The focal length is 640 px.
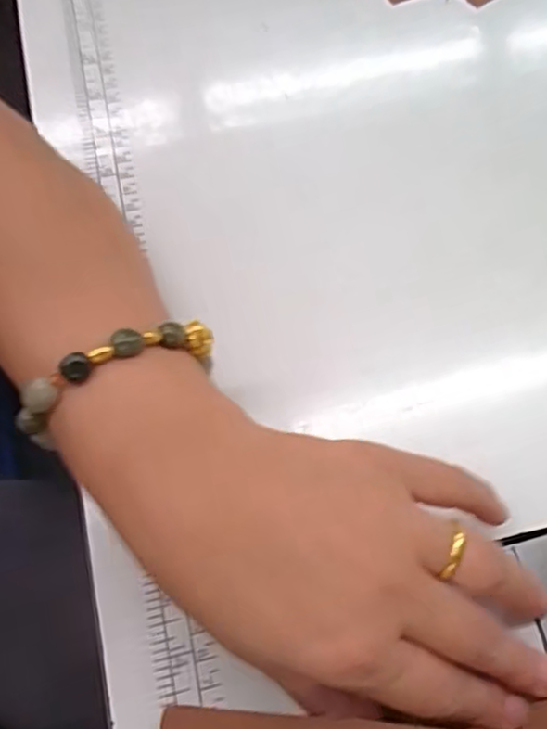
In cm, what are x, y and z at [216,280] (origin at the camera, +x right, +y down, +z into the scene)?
(-4.4, -6.8, 54.2)

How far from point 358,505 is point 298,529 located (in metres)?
0.02

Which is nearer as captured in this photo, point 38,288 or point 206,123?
point 38,288

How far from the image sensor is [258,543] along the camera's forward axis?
197mm

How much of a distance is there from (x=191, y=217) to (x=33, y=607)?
0.988ft

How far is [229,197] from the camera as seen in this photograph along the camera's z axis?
19.65 inches

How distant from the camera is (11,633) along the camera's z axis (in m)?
0.31

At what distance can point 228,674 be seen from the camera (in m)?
0.24

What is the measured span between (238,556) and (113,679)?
0.09 m

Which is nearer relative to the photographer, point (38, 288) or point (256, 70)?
point (38, 288)

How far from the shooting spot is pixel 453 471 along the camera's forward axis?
8.83 inches

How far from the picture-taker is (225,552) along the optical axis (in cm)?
19.8

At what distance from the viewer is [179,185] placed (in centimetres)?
48.6

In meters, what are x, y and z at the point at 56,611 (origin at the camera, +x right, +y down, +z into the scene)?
(-0.102, 0.120, 0.315)

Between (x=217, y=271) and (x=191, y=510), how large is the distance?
35.4 cm

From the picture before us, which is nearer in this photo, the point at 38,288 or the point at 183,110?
the point at 38,288

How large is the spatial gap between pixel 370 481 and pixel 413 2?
30.6 centimetres

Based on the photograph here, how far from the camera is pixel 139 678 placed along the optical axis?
24.4cm

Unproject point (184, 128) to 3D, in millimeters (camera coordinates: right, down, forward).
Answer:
(-58, -159, 451)

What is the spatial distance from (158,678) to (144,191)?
1.134 ft

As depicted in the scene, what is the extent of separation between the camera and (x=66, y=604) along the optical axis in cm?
31.6
